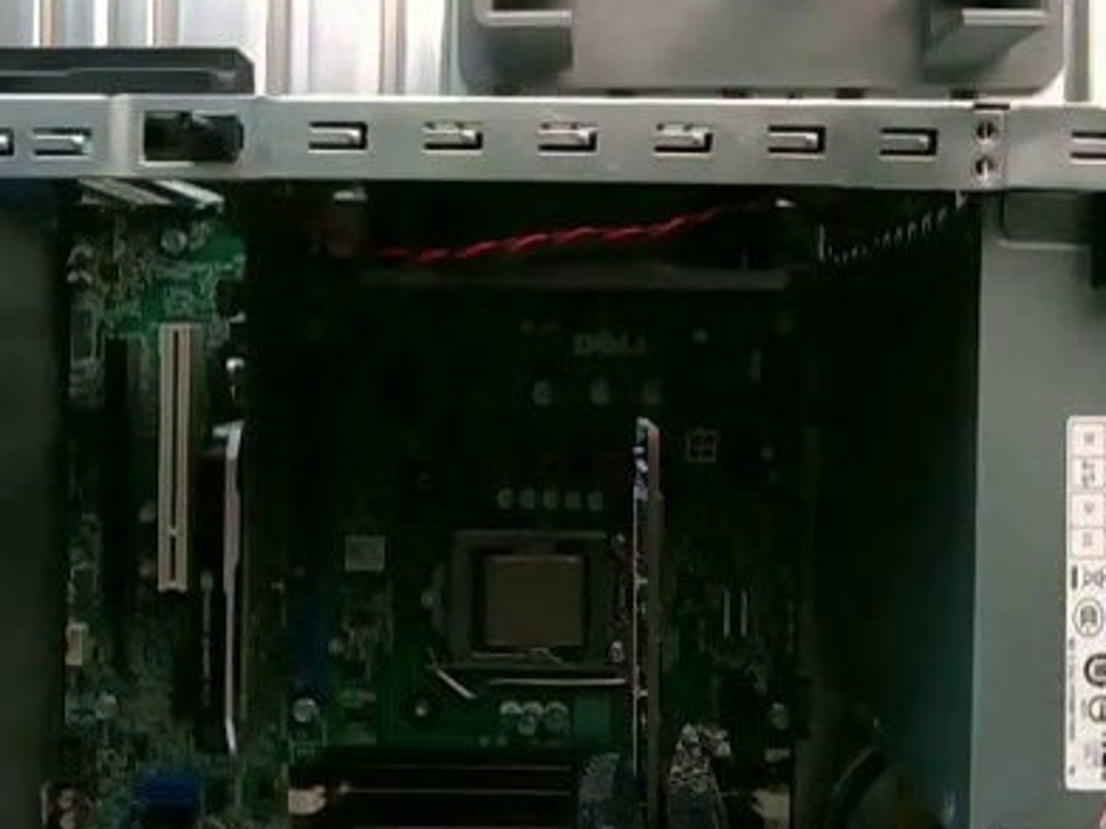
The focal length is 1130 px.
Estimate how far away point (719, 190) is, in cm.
22.6
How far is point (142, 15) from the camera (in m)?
0.39
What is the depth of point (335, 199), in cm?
23.7
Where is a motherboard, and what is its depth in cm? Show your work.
Pixel: (394, 680)
Opposite edges: (68, 579), (792, 606)
Apparent size = √((792 − 68)² + (606 − 579)²) = 725 px
Actual size ≈ 23.9 cm
Depth = focal length × actual size ÷ apparent size = 1130 × 23.9 ÷ 725 = 37.3 cm
